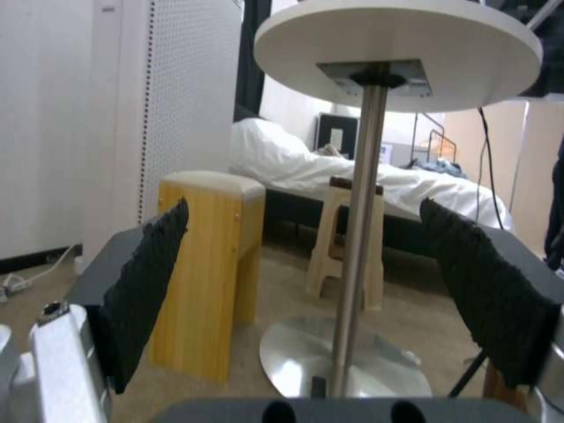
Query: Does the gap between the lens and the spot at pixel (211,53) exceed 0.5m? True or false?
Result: True.
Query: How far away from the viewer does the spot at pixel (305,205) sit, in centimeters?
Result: 198.1
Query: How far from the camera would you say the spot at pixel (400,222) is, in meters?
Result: 1.768
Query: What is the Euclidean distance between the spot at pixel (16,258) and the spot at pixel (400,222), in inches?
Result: 76.0
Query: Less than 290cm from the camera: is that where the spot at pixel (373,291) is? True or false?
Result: True.
